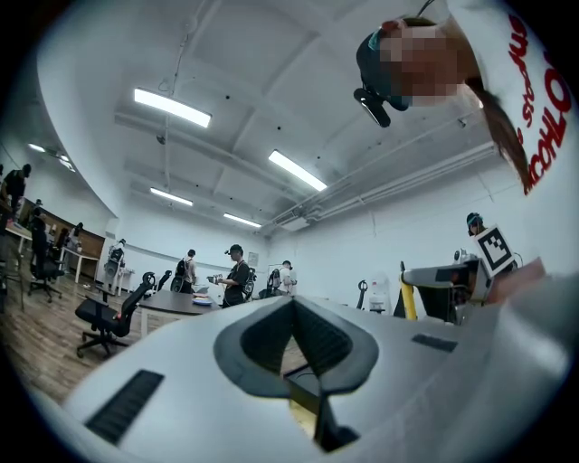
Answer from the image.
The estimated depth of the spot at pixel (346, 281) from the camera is 285 centimetres.
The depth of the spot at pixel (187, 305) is 114 centimetres.
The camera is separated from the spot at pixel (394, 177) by 249 centimetres.
